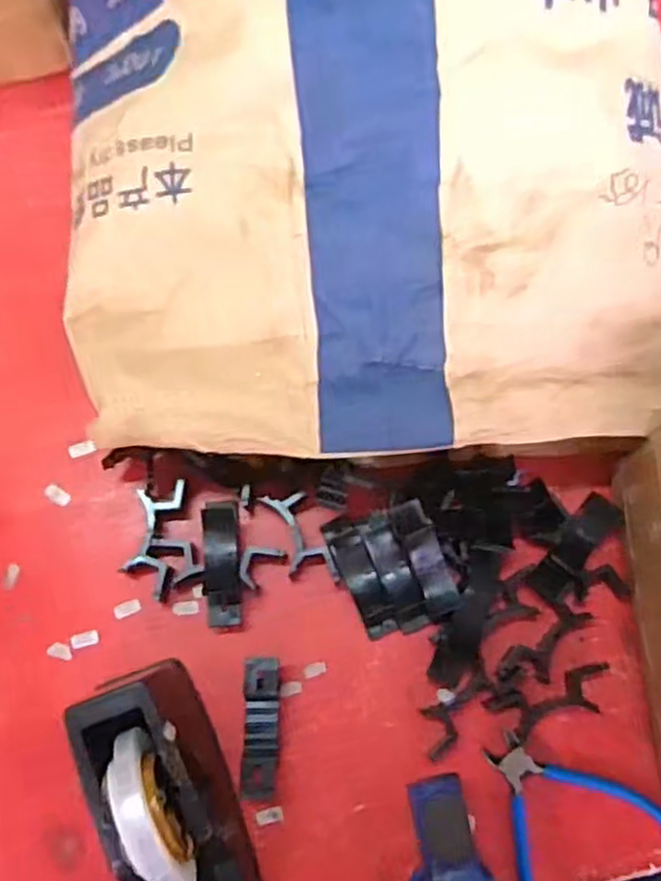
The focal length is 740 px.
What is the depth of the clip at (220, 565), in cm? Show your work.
Opposite edges: (215, 501), (228, 630)
Actual size ≈ 10.2 cm
Size in the image = √((228 − 215)² + (630 − 501)²) = 130 px
Depth = focal length × actual size / size in the image = 740 × 10.2 / 130 = 58.1 cm
